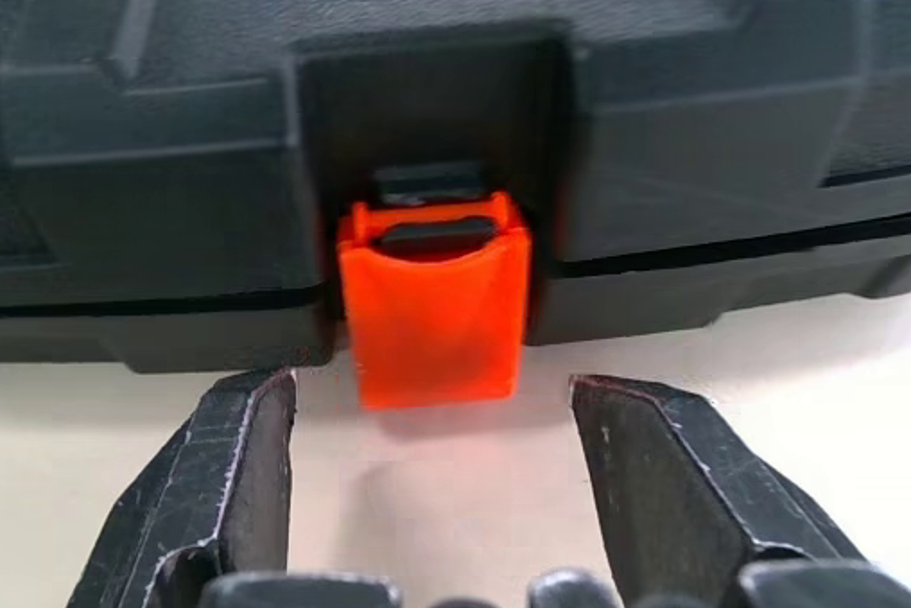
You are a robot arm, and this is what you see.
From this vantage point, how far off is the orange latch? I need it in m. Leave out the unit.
0.096
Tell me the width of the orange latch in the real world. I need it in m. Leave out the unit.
0.025
